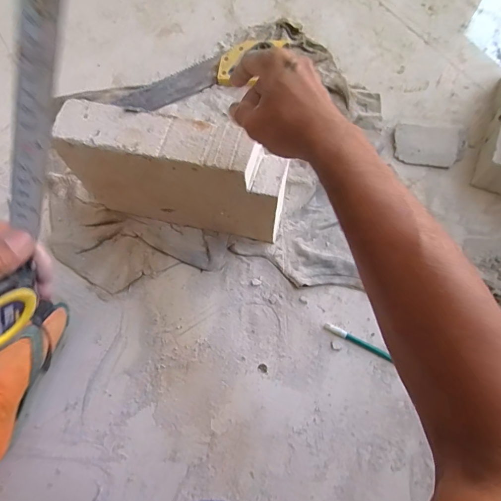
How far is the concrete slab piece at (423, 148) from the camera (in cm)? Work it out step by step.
Opposite edges: (393, 139), (461, 143)
Actual size ≈ 13.4 cm
Size in pixels = √((461 - 393)² + (143 - 139)²) = 68 px
Focal length ≈ 360 px
Distance = focal length · actual size / size in pixels = 360 · 13.4 / 68 = 70.9 cm
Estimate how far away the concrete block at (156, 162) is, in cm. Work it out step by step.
Opposite edges: (52, 143), (285, 189)
Actual size ≈ 38.2 cm
Size in pixels = √((285 - 52)² + (189 - 143)²) = 237 px
Distance = focal length · actual size / size in pixels = 360 · 38.2 / 237 = 58.0 cm
